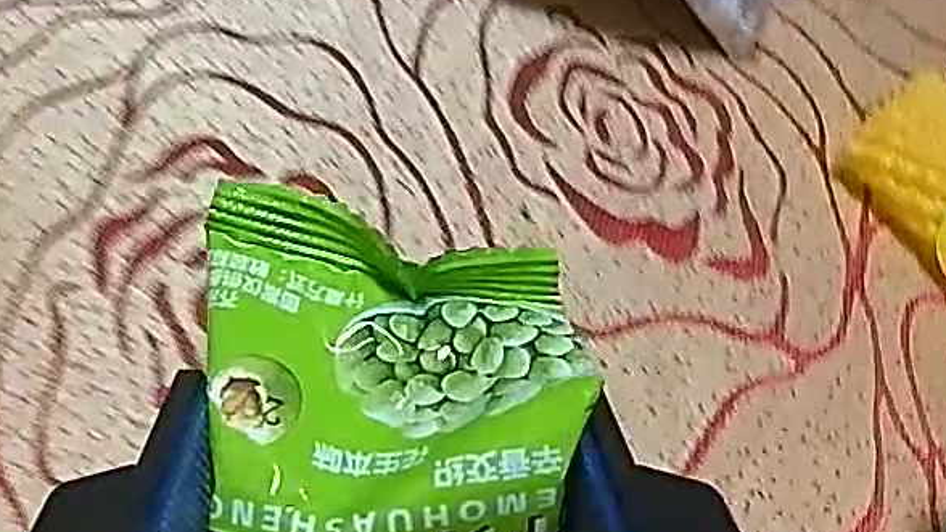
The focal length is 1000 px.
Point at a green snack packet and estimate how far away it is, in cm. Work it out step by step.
Pixel: (398, 413)
Edge pixels: (209, 385), (597, 389)
Span in pixels = sqrt((597 - 209)^2 + (389 - 385)^2) = 388 px
True span ≈ 4.4 cm
Depth = focal length * true span / span in pixels = 1000 * 4.4 / 388 = 11.3 cm
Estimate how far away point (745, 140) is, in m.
0.213
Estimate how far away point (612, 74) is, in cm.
22.2
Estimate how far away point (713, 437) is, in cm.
16.3
